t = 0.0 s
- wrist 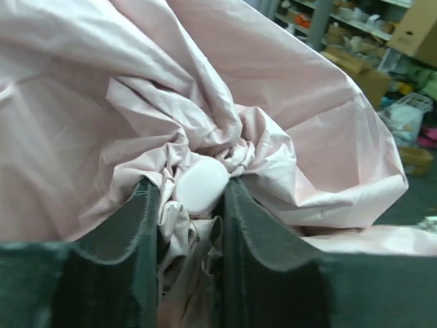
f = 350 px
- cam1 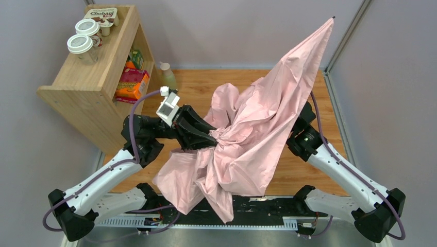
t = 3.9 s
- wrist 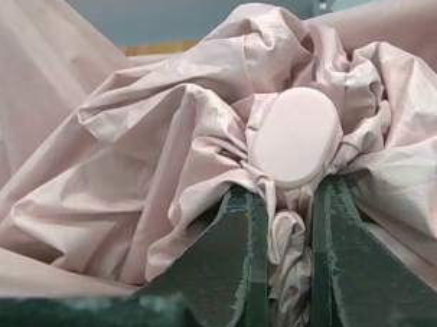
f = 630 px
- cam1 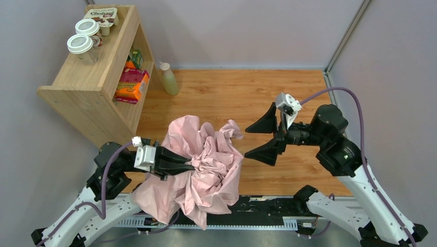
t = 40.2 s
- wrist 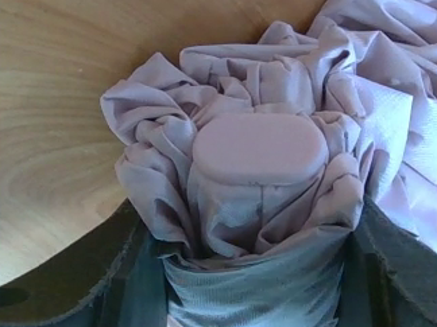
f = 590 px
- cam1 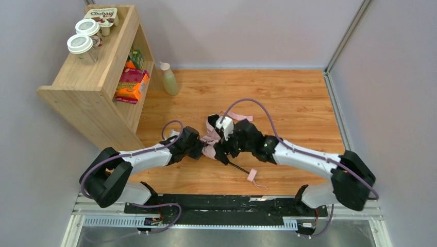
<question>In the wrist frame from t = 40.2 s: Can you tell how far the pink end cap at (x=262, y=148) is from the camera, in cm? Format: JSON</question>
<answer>{"value_cm": 10.6}</answer>
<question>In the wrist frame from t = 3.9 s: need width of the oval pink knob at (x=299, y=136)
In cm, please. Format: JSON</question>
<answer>{"value_cm": 1.6}</answer>
